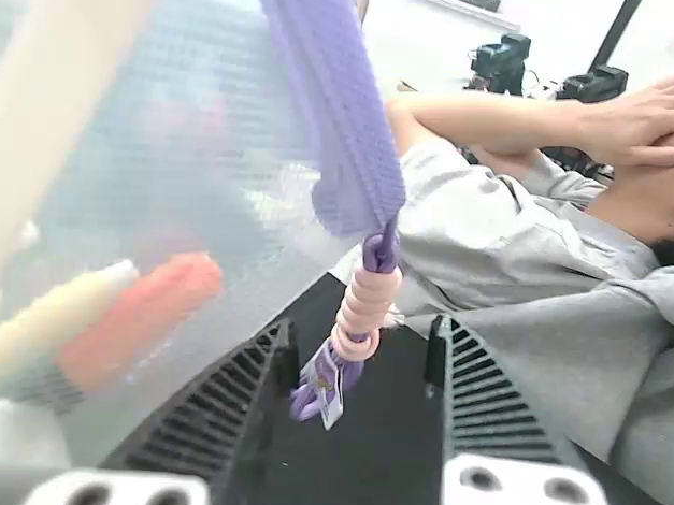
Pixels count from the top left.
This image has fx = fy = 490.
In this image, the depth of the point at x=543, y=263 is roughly 47 cm.
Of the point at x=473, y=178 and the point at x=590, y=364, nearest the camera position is the point at x=590, y=364.
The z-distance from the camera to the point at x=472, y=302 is 51 cm.
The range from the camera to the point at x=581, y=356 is 47 cm.
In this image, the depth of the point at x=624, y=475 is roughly 48 cm.
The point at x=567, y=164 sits 100 cm from the camera.
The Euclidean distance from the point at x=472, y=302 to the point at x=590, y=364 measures 12 cm.
